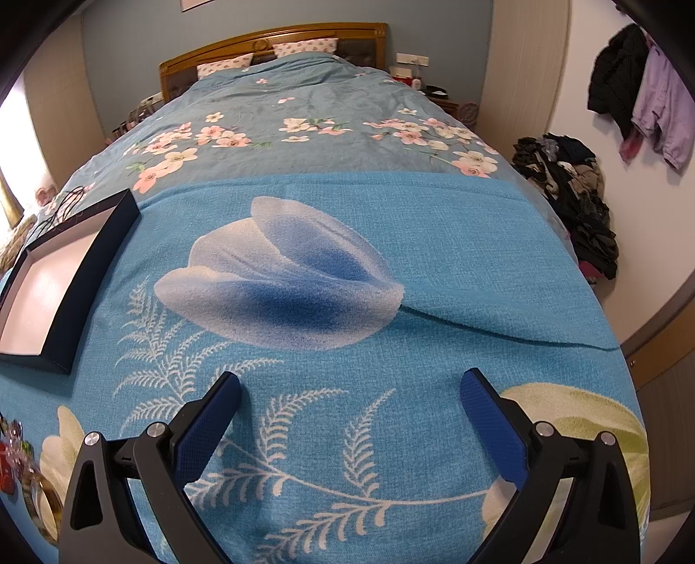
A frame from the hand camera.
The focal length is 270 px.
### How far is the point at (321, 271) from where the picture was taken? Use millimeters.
Roughly 147 millimeters

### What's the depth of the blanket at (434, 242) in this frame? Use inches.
Roughly 6.4 inches

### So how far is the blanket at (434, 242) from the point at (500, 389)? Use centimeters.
Roughly 9.9 centimeters

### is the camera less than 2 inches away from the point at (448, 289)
No

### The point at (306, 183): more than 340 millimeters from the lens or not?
No

